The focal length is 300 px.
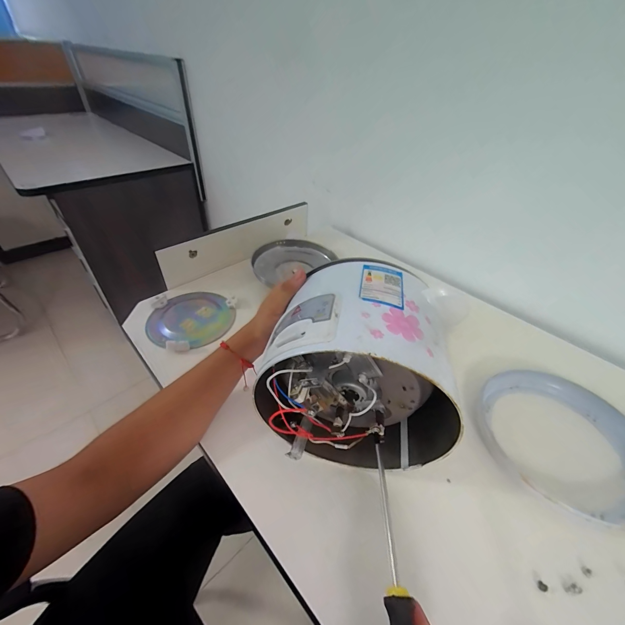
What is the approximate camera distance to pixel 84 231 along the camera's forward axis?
1.12m

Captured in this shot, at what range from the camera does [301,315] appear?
11.73 inches

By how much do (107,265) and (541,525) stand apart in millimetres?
1479

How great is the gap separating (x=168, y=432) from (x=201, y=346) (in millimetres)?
182

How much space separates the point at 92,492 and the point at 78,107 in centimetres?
209.5

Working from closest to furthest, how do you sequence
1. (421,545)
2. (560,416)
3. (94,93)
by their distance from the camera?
(421,545) → (560,416) → (94,93)

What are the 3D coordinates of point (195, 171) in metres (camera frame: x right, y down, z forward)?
(-0.483, -0.585, 1.233)

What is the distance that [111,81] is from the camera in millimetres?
1712

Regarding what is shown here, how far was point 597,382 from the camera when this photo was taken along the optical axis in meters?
0.47

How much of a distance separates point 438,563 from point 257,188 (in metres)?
1.38

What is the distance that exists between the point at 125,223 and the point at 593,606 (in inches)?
57.40

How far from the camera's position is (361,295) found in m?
0.29

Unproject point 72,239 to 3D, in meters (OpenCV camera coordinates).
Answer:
(-0.899, -0.273, 1.116)

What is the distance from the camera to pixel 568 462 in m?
0.39

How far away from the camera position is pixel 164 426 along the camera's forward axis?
351 mm

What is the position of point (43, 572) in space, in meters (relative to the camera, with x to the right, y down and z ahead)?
(-0.370, 0.358, 0.410)

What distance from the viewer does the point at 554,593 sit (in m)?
0.29

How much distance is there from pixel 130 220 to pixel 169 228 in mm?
146

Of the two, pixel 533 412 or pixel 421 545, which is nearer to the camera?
pixel 421 545

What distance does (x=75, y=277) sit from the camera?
1.68m

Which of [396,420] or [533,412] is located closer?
[396,420]

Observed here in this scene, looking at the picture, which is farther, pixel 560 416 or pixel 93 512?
pixel 560 416

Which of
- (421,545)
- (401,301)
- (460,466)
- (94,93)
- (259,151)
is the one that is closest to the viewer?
(401,301)
